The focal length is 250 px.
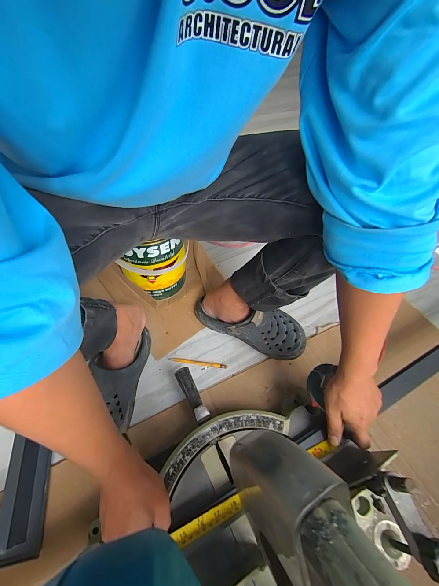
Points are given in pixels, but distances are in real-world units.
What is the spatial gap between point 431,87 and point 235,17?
0.442ft

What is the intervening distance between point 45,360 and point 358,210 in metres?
0.289

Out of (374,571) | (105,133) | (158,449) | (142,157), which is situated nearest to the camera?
(374,571)

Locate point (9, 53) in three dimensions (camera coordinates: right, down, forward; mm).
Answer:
(-117, -133, 141)

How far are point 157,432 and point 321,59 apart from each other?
0.579 m

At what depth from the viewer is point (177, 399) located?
0.532 metres

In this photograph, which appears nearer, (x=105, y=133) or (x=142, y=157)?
(x=105, y=133)

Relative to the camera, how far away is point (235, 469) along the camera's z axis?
0.521ft

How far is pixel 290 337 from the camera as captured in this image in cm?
56.7

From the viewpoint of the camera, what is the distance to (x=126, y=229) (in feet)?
1.162

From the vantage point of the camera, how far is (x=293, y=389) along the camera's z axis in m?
0.544

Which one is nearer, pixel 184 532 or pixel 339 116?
pixel 339 116

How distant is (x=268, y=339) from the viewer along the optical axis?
566 millimetres

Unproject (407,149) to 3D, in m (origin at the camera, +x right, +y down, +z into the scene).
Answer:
(0.138, -0.106, 0.186)

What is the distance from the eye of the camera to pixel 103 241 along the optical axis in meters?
0.337

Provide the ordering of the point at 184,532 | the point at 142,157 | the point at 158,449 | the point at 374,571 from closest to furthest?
the point at 374,571 < the point at 142,157 < the point at 184,532 < the point at 158,449

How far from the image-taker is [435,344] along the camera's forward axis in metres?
0.622

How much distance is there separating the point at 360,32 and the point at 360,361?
0.334m

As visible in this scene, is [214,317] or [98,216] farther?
[214,317]

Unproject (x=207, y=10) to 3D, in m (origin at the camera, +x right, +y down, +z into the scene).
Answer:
(-0.008, -0.175, 0.157)

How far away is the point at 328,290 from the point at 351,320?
40.1 centimetres

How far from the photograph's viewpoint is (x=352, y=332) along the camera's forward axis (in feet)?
1.091

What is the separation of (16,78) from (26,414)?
0.740 ft
